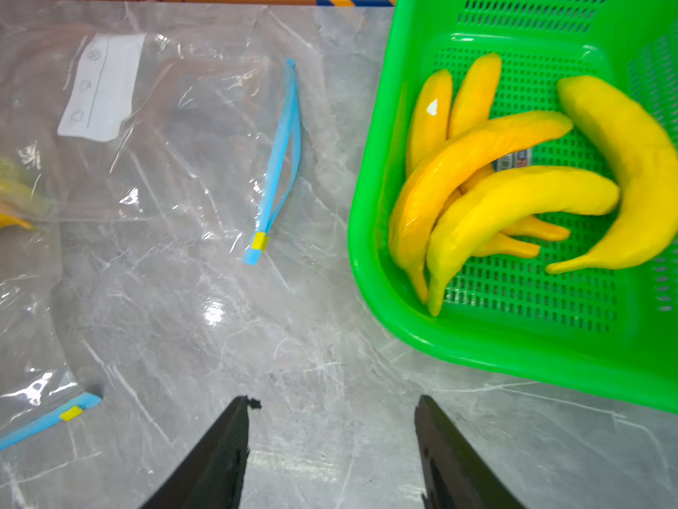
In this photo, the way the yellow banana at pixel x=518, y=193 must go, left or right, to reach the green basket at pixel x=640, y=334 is right.
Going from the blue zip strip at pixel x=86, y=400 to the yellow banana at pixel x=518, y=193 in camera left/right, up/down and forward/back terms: 33.8 centimetres right, 15.6 centimetres up and 4.4 centimetres back.
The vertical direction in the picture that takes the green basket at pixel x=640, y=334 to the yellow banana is up.
